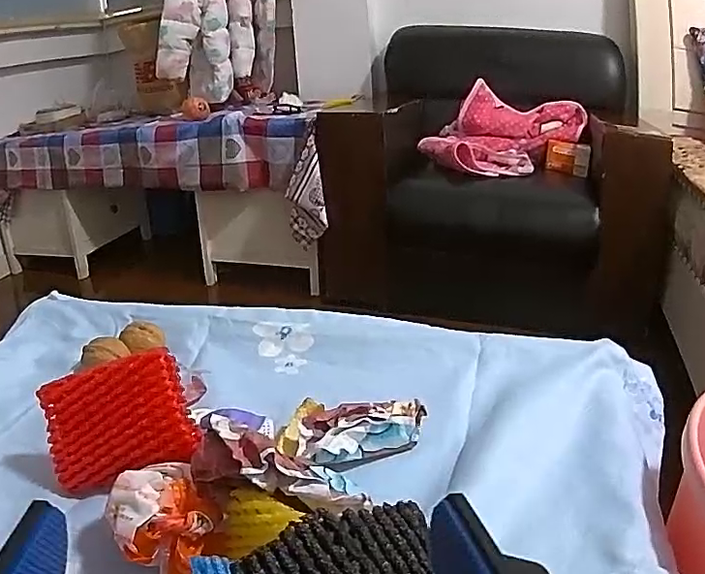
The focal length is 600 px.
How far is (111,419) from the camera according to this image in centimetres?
28.5

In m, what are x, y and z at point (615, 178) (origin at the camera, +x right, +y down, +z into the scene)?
(0.638, -0.267, 1.327)

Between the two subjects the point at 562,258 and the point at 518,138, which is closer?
the point at 562,258

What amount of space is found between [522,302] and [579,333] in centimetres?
17.4

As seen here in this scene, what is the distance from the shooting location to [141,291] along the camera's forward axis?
1830mm

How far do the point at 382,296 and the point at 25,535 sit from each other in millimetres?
1554

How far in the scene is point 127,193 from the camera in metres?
2.162

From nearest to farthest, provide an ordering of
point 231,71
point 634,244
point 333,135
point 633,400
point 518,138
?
point 633,400
point 634,244
point 333,135
point 518,138
point 231,71

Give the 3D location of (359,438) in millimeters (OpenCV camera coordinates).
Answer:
(5, 82, 317)

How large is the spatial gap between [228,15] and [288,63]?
15.41 inches

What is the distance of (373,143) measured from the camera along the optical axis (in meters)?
1.482

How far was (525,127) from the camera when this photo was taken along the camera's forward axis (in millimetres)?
1655

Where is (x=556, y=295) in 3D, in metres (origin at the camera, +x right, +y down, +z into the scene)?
(0.520, 0.012, 1.461)

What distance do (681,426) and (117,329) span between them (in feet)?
3.762

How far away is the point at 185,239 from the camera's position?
227.4 centimetres

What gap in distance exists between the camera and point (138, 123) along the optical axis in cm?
171.0

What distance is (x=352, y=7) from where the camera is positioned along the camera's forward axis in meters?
1.961

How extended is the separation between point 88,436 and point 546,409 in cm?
27.7

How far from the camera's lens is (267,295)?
176.8cm

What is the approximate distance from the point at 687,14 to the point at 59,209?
2.245m

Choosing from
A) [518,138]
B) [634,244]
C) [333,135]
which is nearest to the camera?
[634,244]

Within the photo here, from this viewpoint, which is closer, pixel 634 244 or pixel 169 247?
pixel 634 244

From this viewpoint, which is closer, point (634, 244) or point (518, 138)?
point (634, 244)
